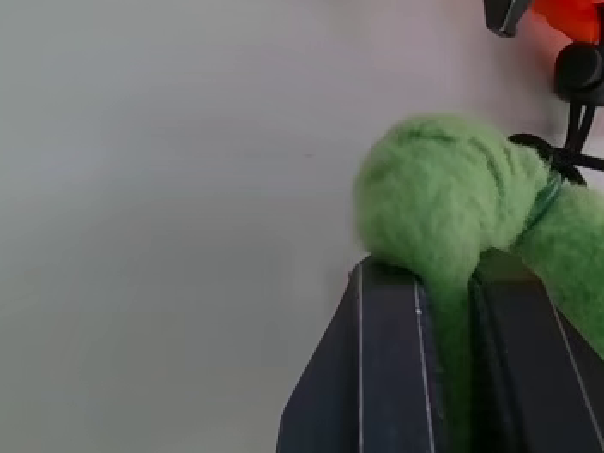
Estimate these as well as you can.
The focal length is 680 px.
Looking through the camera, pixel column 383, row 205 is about 3.2 in away.
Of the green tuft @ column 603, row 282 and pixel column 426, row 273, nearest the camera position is pixel column 426, row 273.
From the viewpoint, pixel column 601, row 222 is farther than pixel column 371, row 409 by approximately 1.7 in.
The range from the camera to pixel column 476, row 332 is 3.0 in.
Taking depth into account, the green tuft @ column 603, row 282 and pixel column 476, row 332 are 1.4 in apart.
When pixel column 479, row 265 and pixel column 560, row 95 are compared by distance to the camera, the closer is pixel column 479, row 265.
